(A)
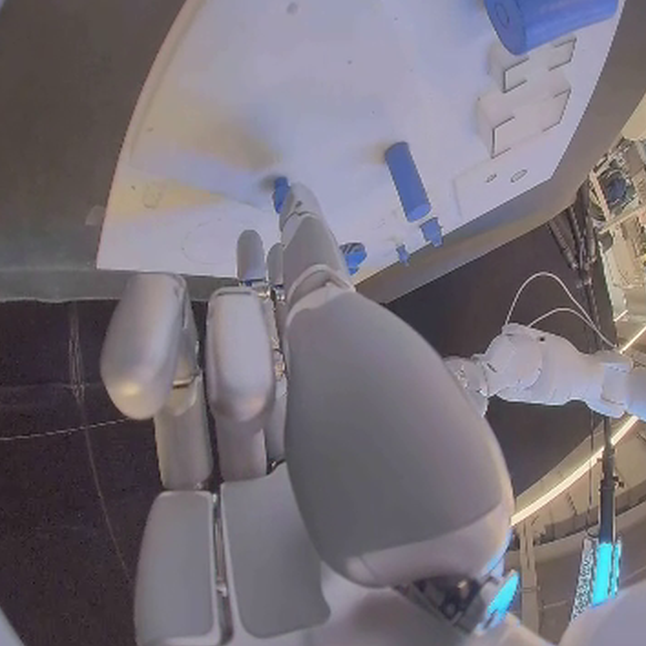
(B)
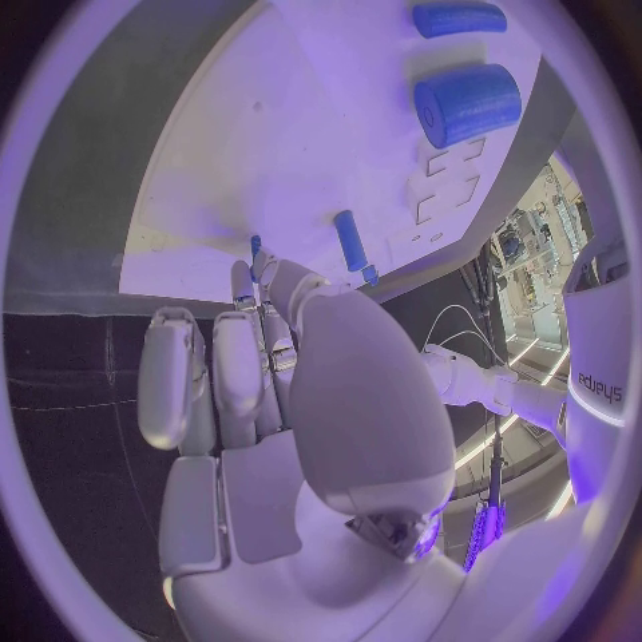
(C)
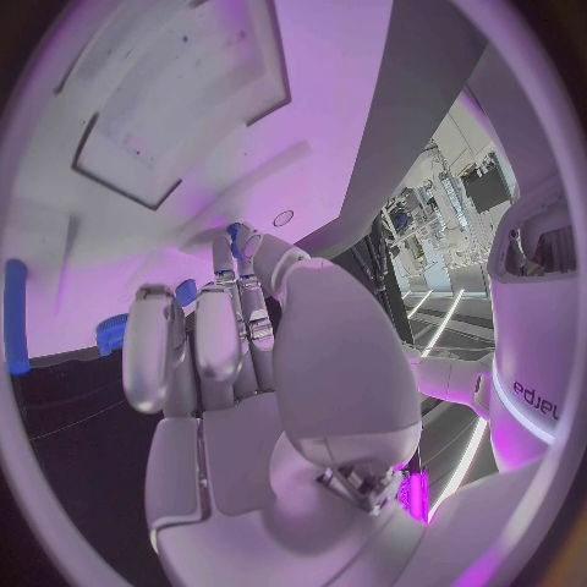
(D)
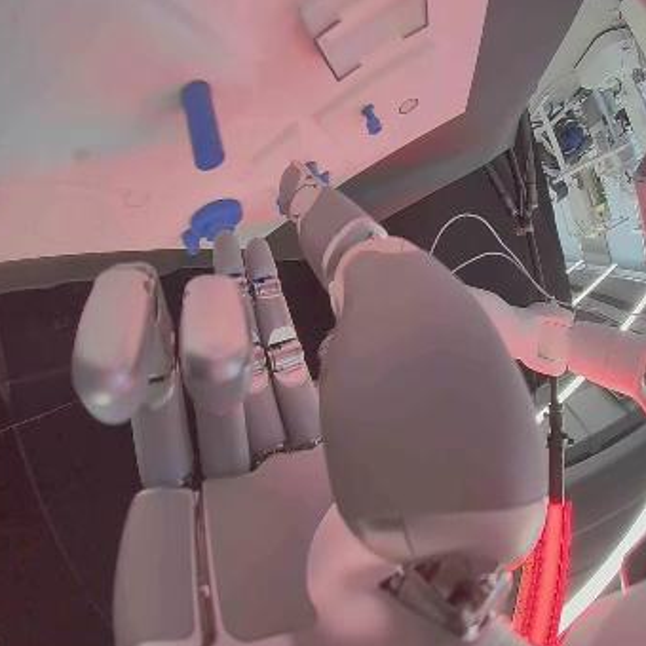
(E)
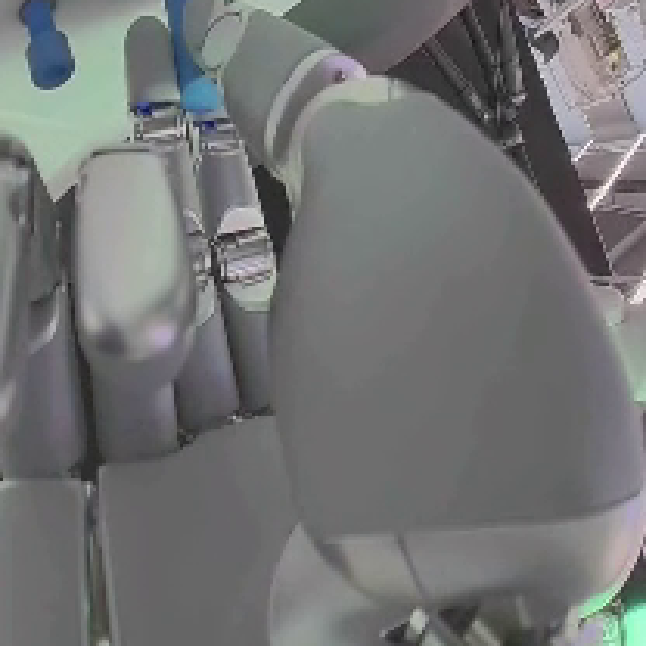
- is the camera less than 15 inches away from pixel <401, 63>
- no
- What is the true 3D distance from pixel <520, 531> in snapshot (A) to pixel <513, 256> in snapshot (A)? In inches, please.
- approximately 97.9 inches
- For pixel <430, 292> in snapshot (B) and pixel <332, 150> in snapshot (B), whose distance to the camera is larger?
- pixel <430, 292> in snapshot (B)
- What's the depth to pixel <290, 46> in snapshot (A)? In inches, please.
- approximately 3.0 inches
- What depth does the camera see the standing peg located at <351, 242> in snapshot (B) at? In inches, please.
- approximately 5.2 inches
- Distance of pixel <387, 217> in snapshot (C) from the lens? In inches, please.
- approximately 90.6 inches
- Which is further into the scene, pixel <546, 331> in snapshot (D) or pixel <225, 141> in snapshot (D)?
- pixel <546, 331> in snapshot (D)
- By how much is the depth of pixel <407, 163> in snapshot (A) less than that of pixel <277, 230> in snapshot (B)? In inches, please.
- 0.9 inches
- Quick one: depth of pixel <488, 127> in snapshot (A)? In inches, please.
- approximately 4.7 inches
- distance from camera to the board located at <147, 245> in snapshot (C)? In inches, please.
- approximately 3.4 inches
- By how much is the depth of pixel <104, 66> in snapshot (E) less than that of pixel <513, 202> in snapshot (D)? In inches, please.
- 17.3 inches
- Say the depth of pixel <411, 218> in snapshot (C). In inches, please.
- approximately 95.5 inches
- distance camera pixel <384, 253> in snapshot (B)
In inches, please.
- approximately 9.6 inches
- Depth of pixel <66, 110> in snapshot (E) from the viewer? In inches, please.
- approximately 5.8 inches
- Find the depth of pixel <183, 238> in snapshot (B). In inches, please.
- approximately 4.5 inches
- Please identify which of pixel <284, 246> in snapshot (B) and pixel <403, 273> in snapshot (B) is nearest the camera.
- pixel <284, 246> in snapshot (B)
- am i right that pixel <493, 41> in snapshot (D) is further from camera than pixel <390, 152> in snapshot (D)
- no
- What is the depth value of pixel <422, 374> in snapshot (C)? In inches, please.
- approximately 13.0 inches
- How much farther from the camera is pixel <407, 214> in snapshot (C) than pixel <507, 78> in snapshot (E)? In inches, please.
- 72.1 inches
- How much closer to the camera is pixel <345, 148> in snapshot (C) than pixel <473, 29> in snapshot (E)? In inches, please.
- 19.0 inches
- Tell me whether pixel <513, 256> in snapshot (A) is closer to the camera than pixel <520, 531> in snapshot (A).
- yes
